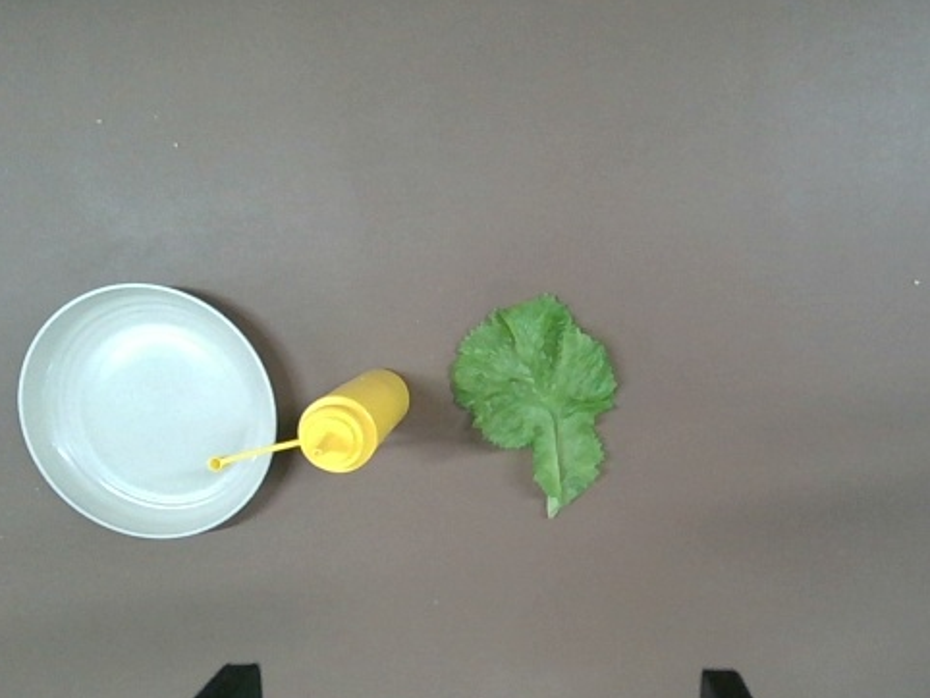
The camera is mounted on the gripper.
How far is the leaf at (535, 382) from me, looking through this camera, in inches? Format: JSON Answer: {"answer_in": 22.4}
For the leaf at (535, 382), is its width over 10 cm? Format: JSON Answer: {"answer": true}
